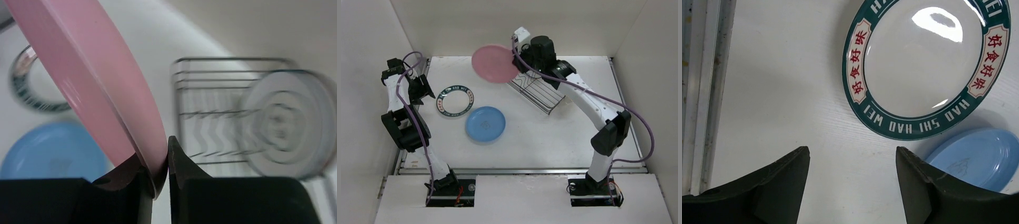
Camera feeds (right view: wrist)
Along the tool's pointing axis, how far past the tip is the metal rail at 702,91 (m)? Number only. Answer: 0.089
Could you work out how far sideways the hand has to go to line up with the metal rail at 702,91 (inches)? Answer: left: 6.2
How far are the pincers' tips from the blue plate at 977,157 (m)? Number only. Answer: 0.301
